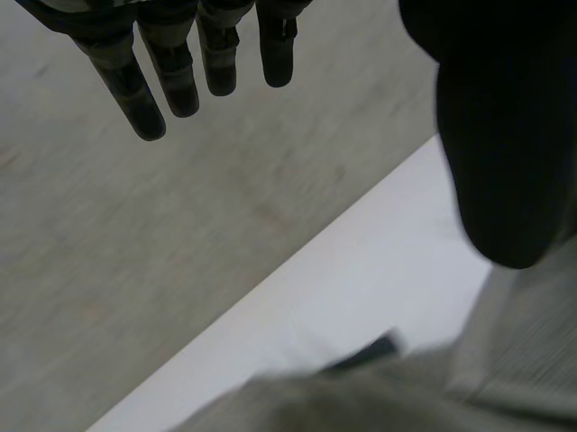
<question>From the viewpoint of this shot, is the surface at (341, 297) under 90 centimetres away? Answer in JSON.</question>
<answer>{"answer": true}</answer>
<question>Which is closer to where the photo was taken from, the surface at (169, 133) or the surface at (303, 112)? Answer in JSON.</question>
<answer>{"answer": "surface at (169, 133)"}</answer>
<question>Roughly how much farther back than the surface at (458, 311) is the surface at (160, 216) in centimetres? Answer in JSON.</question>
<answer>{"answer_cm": 28.5}</answer>
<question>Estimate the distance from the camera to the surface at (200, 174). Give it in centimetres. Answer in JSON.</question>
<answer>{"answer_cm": 63.0}</answer>
